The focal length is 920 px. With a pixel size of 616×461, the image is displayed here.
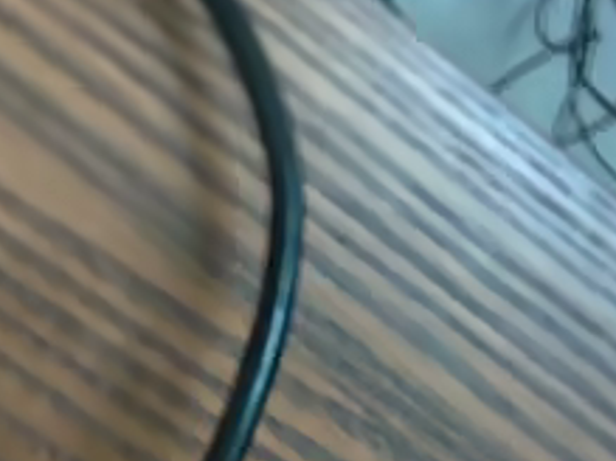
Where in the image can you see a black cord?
(277, 299)

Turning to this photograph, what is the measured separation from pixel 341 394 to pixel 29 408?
4.8 cm

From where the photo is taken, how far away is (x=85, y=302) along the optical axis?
0.14 metres

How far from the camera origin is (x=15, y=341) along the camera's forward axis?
0.439 ft

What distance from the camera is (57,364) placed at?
0.14 metres

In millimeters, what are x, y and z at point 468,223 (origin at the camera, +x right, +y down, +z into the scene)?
(24, -1, 149)

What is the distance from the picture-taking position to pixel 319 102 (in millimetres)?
147

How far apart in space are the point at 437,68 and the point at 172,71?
0.135 ft

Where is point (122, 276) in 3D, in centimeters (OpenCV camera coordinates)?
(-2.9, 0.7, 13.8)

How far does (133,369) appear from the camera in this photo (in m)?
0.14

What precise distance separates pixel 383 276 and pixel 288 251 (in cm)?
1.6

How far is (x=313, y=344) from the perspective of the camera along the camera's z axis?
0.468 ft

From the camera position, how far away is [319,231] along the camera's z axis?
14.5 cm

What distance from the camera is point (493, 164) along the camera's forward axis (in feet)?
0.49
